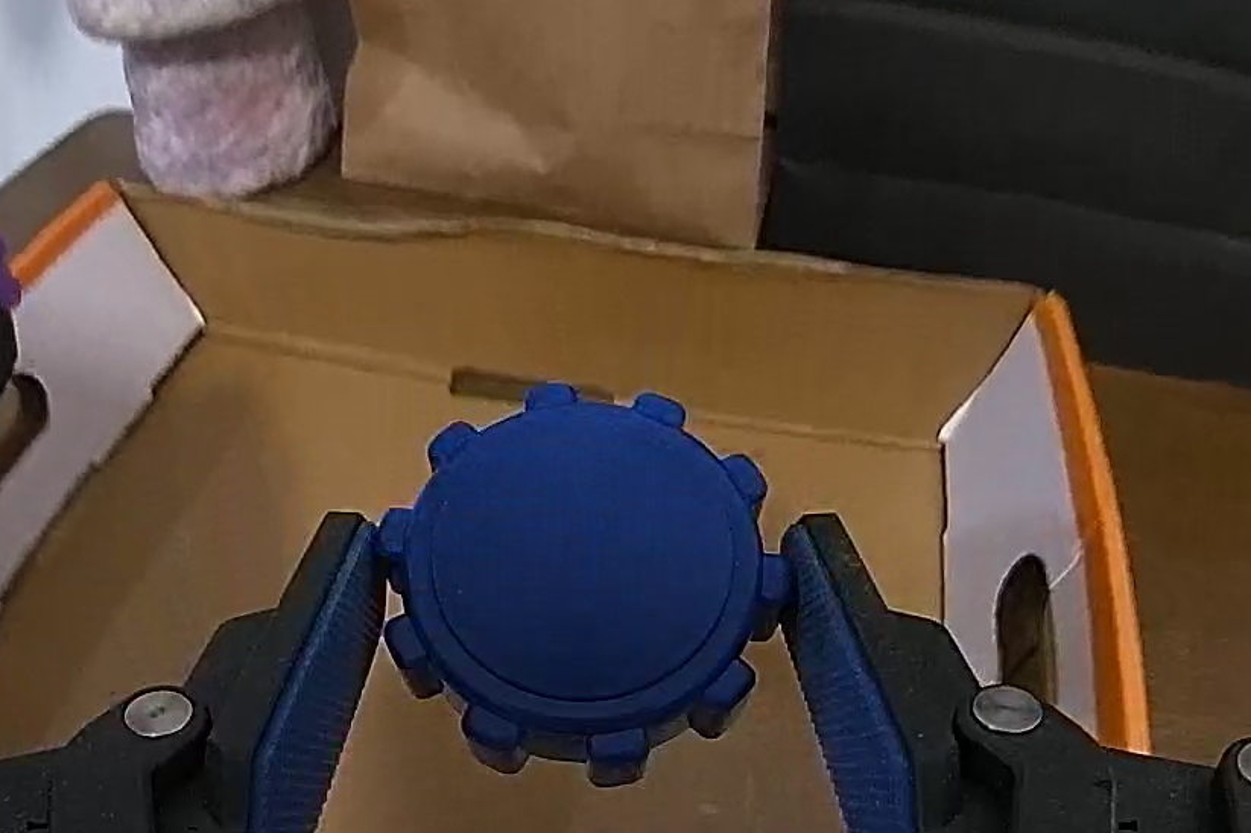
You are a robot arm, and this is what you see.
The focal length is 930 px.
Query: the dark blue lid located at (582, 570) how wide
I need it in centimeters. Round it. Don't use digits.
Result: five centimetres
